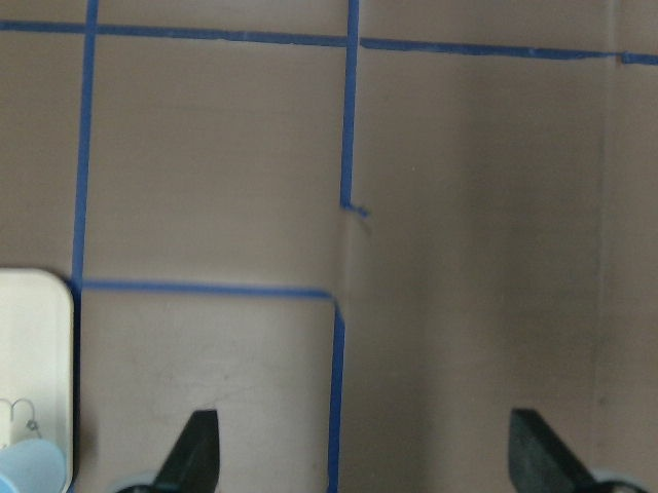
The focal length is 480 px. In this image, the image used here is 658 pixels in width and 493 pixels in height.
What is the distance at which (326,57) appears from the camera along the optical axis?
442mm

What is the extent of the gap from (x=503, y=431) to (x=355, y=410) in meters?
0.153

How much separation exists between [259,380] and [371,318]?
0.430 ft

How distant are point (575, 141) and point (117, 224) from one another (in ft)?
1.465

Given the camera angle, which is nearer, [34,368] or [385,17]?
[385,17]

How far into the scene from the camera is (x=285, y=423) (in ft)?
1.610

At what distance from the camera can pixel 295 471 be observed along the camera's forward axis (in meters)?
0.499

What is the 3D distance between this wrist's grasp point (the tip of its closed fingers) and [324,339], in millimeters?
322

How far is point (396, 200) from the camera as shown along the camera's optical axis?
1.508ft

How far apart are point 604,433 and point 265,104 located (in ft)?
1.563

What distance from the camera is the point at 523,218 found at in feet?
1.512

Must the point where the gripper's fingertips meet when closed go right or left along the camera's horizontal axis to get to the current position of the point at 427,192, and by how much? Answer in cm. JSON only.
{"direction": "right", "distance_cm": 7.9}

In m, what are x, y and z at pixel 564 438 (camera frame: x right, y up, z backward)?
(0.241, -0.196, -0.491)

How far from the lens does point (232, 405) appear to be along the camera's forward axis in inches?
19.30

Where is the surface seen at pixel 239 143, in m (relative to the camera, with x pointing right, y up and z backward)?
(-0.088, 0.101, -0.454)

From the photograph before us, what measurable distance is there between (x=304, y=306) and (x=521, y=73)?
0.990 feet

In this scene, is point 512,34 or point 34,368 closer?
point 512,34

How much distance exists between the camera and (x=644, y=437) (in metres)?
0.491

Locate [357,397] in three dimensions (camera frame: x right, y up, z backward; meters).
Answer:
(0.026, -0.153, -0.487)

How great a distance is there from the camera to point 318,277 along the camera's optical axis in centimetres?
47.1

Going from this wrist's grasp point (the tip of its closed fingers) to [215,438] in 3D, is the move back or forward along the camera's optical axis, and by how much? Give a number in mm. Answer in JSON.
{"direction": "back", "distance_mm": 18}

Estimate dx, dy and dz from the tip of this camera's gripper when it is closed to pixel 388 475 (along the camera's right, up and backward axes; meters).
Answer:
(0.047, -0.180, -0.339)

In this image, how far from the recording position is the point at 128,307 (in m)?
0.478

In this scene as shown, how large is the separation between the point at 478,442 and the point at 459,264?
0.188 metres
